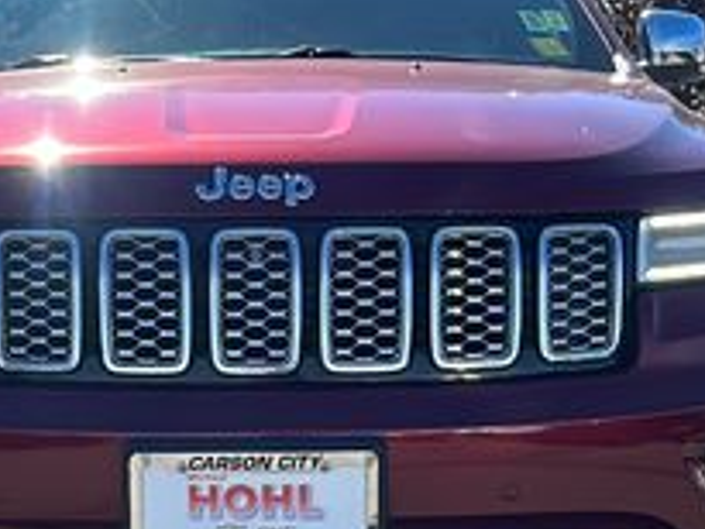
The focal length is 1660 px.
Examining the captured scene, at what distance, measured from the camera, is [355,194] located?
2.60 meters

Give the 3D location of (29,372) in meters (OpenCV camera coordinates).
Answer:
(-0.51, 0.17, 2.58)

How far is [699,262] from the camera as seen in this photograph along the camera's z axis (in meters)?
2.68

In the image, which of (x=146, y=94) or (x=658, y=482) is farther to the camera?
(x=146, y=94)

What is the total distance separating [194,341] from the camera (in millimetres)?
2581

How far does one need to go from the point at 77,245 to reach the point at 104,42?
1422mm

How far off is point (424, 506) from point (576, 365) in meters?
0.34

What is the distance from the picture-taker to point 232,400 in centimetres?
253

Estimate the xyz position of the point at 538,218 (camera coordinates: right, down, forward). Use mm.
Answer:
(292, -73, 2635)

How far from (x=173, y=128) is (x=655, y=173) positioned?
79cm

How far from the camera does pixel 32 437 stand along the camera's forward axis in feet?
8.13

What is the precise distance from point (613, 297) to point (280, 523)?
25.1 inches

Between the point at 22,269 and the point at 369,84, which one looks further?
the point at 369,84

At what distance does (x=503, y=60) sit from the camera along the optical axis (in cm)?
388

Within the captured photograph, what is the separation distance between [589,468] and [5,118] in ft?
3.87

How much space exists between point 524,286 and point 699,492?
416 millimetres

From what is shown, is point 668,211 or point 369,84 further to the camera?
point 369,84

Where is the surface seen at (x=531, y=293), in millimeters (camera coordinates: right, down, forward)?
(280, 46, 2624)

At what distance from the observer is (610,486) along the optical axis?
2.53 metres

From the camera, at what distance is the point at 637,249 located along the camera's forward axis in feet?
8.71

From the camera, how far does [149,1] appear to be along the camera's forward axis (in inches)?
161
